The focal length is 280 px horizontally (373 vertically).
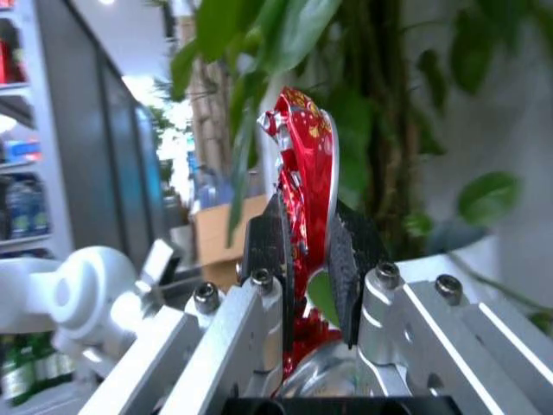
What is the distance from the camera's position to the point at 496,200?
374 millimetres

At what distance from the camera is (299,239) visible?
0.391ft

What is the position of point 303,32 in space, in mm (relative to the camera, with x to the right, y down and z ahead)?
(32, -141, 296)

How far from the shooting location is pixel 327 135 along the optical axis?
124 millimetres

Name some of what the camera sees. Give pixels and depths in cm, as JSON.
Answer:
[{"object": "flattened can", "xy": [304, 187], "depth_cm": 11.8}]

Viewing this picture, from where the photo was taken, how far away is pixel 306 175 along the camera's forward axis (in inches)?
4.63

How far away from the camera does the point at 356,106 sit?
1.286 feet

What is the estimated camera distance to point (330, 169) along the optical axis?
120 mm

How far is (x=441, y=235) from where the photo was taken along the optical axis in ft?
1.353

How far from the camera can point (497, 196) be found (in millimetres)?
374

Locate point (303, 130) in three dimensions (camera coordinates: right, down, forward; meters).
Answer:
(0.013, -0.027, 0.125)
